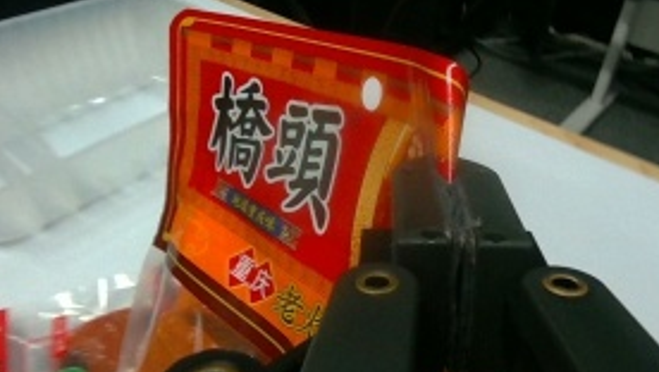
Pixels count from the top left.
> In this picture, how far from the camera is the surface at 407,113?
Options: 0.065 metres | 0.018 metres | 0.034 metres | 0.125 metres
0.125 metres
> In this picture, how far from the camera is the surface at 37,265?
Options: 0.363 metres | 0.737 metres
0.363 metres
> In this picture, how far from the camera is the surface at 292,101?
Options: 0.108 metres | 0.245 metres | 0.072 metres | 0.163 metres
0.163 metres
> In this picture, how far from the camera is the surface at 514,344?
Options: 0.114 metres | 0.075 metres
0.075 metres
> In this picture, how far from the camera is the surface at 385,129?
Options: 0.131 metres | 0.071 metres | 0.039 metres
0.131 metres
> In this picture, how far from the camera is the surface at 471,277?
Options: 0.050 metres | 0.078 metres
0.078 metres
